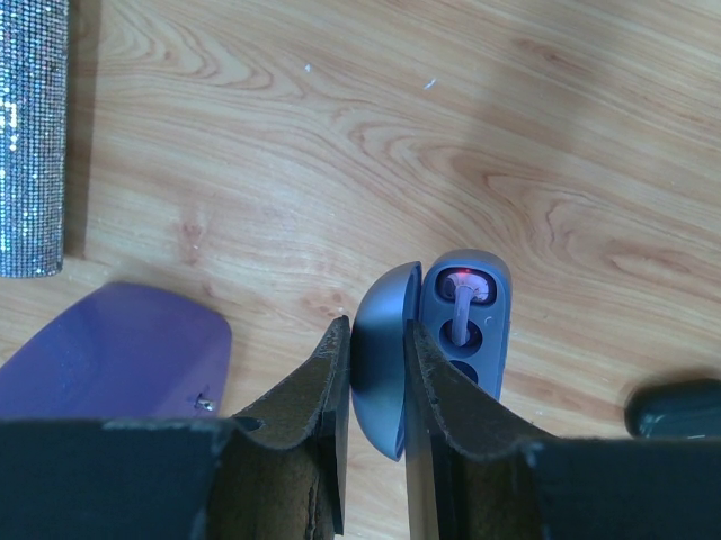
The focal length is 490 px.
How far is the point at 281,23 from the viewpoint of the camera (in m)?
0.252

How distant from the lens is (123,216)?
0.948 ft

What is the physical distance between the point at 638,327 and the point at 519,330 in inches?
2.73

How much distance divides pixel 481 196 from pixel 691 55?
12.5cm

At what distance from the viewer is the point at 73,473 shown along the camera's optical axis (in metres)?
0.033

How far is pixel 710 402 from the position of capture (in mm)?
265

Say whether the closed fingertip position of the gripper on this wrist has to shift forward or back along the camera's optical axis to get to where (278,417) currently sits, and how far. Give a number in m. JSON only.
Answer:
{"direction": "back", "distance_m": 0.072}

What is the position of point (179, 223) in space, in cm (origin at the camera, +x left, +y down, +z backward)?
(10.4, -2.7, -28.7)

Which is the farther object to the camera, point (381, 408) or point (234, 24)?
point (234, 24)

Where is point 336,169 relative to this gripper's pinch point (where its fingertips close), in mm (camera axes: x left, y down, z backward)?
(19, -74, -121)

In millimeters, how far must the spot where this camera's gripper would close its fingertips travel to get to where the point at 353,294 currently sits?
140

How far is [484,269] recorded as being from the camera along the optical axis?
0.139m

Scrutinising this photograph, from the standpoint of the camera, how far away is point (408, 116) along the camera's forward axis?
0.258 meters

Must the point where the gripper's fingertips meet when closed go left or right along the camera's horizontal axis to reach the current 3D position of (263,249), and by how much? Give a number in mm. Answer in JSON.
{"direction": "left", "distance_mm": 62}

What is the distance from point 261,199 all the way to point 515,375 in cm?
18.4

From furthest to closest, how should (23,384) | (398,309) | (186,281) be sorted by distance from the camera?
(186,281), (23,384), (398,309)

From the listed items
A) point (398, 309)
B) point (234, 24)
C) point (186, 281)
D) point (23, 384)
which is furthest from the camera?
point (186, 281)

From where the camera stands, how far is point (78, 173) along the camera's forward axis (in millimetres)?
284

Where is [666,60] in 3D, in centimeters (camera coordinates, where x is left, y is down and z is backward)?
(-15.5, -10.7, -23.9)

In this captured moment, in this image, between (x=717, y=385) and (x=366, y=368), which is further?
(x=717, y=385)

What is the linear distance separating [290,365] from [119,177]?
5.80 inches

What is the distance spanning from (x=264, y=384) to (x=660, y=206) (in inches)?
10.05

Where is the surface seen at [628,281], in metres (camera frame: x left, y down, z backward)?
(-0.154, 0.007, -0.272)

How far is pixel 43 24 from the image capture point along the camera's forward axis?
235mm

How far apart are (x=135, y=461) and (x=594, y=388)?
12.18 inches

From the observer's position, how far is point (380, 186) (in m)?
0.270

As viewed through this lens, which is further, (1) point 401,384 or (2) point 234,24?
(2) point 234,24
